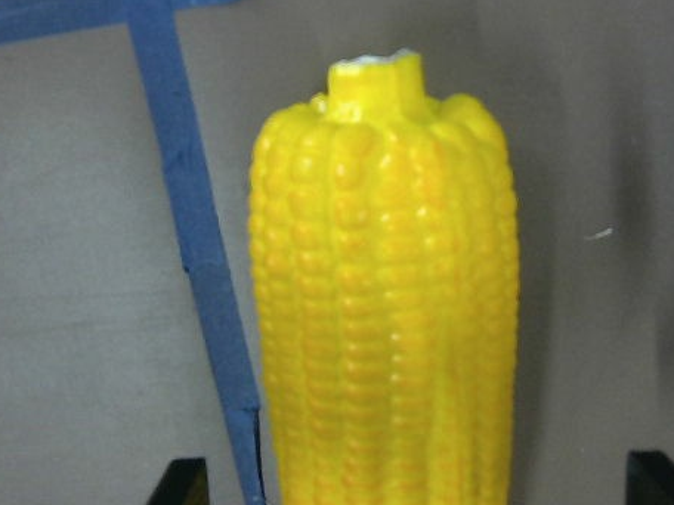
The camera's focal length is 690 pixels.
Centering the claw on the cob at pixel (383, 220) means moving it one centimetre to the left and six centimetres up.
